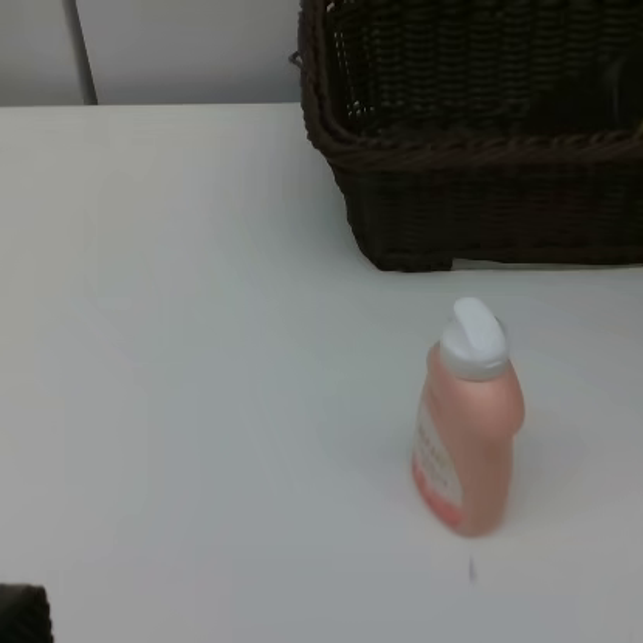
<question>Still short of the bottle after the jaws advance 33 centimeters straight ahead?
1. No 2. Yes</question>
<answer>1</answer>
<question>Still short of the dark basket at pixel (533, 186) after the jaws advance 20 centimeters straight ahead?
1. No 2. Yes</question>
<answer>2</answer>
<question>Relative to my fingertips, how far to the side is the dark basket?
1. left 9.8 centimeters 2. right 9.8 centimeters</question>
<answer>2</answer>
<question>How far left or right should I steer the arm to line up with the bottle?
1. right 4.9 centimeters 2. left 4.9 centimeters</question>
<answer>1</answer>
